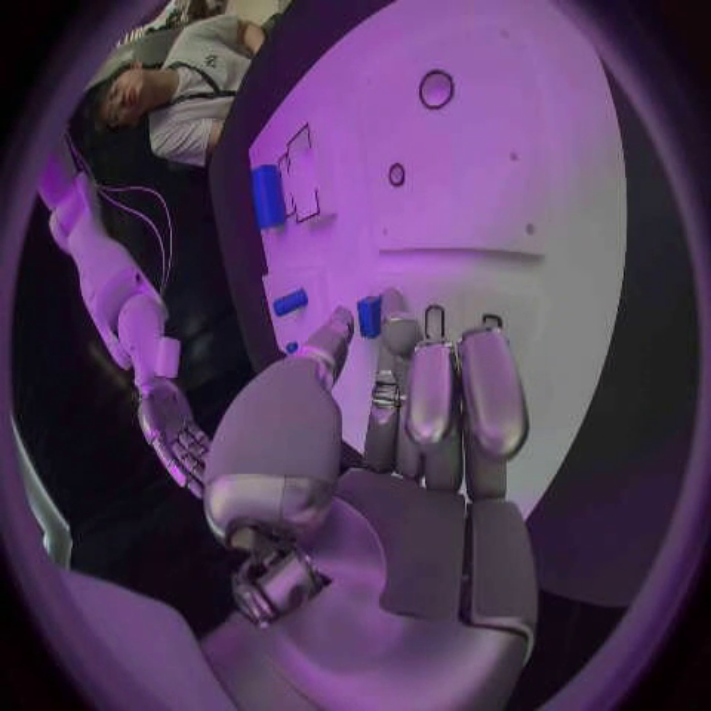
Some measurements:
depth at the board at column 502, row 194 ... 7.3 centimeters
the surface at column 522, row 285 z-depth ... 8.6 centimeters
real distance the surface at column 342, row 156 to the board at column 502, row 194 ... 12.4 centimeters
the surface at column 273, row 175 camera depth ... 17.8 centimeters
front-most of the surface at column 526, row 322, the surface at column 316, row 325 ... the surface at column 526, row 322
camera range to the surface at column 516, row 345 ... 9.9 centimeters
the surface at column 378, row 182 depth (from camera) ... 11.7 centimeters
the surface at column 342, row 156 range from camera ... 13.3 centimeters
